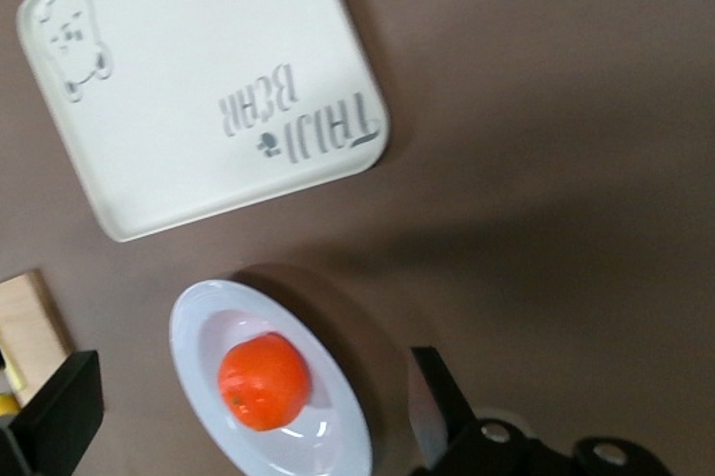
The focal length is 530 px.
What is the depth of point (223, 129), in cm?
41.1
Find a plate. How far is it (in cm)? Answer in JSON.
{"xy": [319, 450], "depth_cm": 43.4}
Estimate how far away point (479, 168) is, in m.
0.293
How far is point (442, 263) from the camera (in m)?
0.327
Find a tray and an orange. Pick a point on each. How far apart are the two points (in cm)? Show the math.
Tray: at (193, 49), depth ≈ 40.6 cm
Orange: at (265, 383), depth ≈ 40.2 cm
Offset in the image plane ≈ 26.4 cm
Depth offset = 40.6 - 40.2 = 0.4 cm
Distance = √(offset in the image plane² + depth offset²) = √(26.4² + 0.4²) = 26.4 cm
